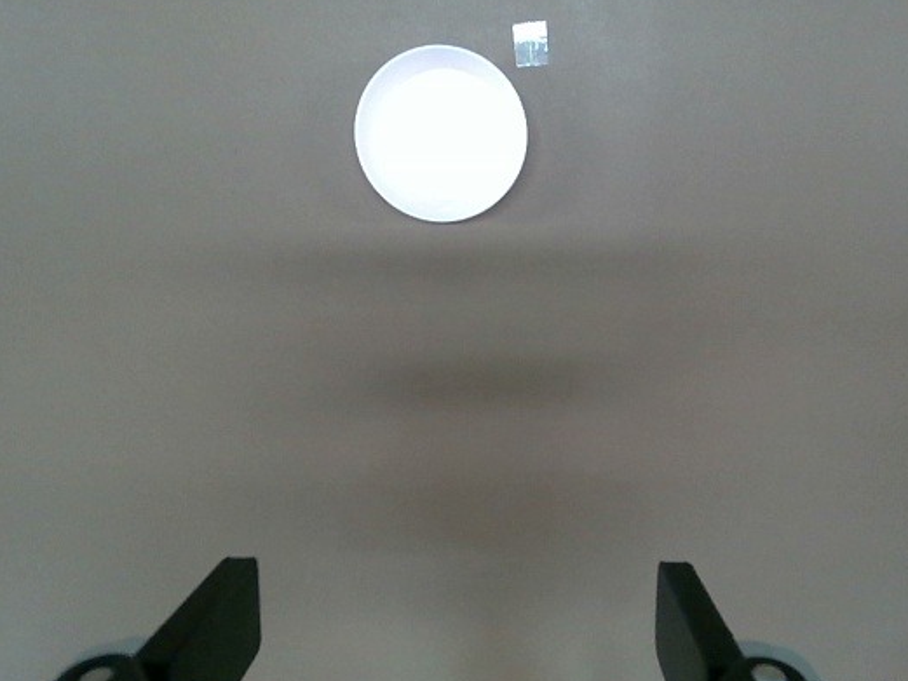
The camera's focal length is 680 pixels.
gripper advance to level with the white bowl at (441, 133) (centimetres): 36.5
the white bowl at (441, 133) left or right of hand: left
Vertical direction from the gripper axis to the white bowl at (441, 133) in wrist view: up
